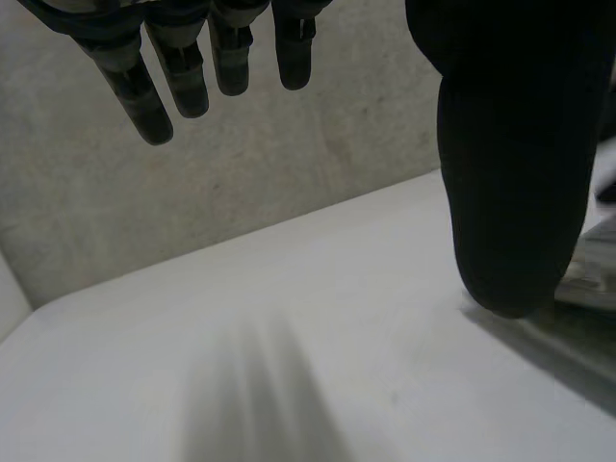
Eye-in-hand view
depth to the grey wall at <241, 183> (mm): 685
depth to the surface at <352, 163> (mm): 732
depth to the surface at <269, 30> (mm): 637
